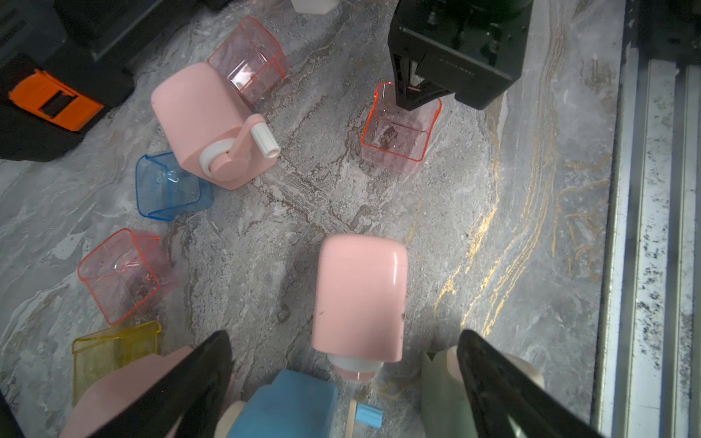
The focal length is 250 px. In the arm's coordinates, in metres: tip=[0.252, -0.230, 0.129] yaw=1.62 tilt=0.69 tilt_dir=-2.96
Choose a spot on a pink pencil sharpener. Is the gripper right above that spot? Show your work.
Pink pencil sharpener: at (360, 296)
Spot straight below the gripper: (354, 320)
Offset right in the picture ≈ 0.004 m
Offset up in the picture ≈ 0.012 m
Picture right, in the arm's axes = (cos(yaw), sin(yaw)) = (cos(1.62), sin(1.62)) = (-0.049, 0.999)
Picture up, in the arm's axes = (-sin(yaw), cos(yaw)) = (-0.999, -0.049)
Move = offset right × picture right + offset up × picture up = 0.004 × (-0.049, 0.999) + 0.012 × (-0.999, -0.049) = (-0.012, 0.003) m
Target = tip + move = (0.252, -0.230) + (-0.012, 0.003) = (0.240, -0.227) m
Length of the move = √((-0.012)² + 0.003²) = 0.012 m
Lined up (within 0.02 m)? 0.012 < 0.02, so yes
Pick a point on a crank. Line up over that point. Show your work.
Crank: at (242, 142)
Spot straight below the gripper: (354, 320)
Offset right in the picture ≈ -0.073 m
Offset up in the picture ≈ 0.104 m
Picture right, in the arm's axes = (cos(yaw), sin(yaw)) = (cos(1.62), sin(1.62)) = (-0.049, 0.999)
Picture up, in the arm's axes = (-sin(yaw), cos(yaw)) = (-0.999, -0.049)
Move = offset right × picture right + offset up × picture up = -0.073 × (-0.049, 0.999) + 0.104 × (-0.999, -0.049) = (-0.100, -0.078) m
Target = tip + move = (0.252, -0.230) + (-0.100, -0.078) = (0.152, -0.308) m
Length of the move = √((-0.100)² + (-0.078)²) = 0.127 m
Already lined up (within 0.02 m)? 0.127 ≥ 0.02, so no
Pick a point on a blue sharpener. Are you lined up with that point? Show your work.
Blue sharpener: at (288, 405)
Spot straight below the gripper: (354, 320)
Offset right in the picture ≈ -0.044 m
Offset up in the picture ≈ -0.054 m
Picture right, in the arm's axes = (cos(yaw), sin(yaw)) = (cos(1.62), sin(1.62)) = (-0.049, 0.999)
Picture up, in the arm's axes = (-sin(yaw), cos(yaw)) = (-0.999, -0.049)
Move = offset right × picture right + offset up × picture up = -0.044 × (-0.049, 0.999) + (-0.054) × (-0.999, -0.049) = (0.056, -0.041) m
Target = tip + move = (0.252, -0.230) + (0.056, -0.041) = (0.308, -0.271) m
Length of the move = √(0.056² + (-0.041)²) = 0.069 m
Lined up (within 0.02 m)? 0.069 ≥ 0.02, so no
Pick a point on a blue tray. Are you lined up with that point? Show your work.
Blue tray: at (167, 190)
Spot straight below the gripper: (354, 320)
Offset right in the picture ≈ -0.190 m
Offset up in the picture ≈ 0.096 m
Picture right, in the arm's axes = (cos(yaw), sin(yaw)) = (cos(1.62), sin(1.62)) = (-0.049, 0.999)
Picture up, in the arm's axes = (-sin(yaw), cos(yaw)) = (-0.999, -0.049)
Move = offset right × picture right + offset up × picture up = -0.190 × (-0.049, 0.999) + 0.096 × (-0.999, -0.049) = (-0.087, -0.195) m
Target = tip + move = (0.252, -0.230) + (-0.087, -0.195) = (0.165, -0.425) m
Length of the move = √((-0.087)² + (-0.195)²) = 0.214 m
Lined up (within 0.02 m)? 0.214 ≥ 0.02, so no
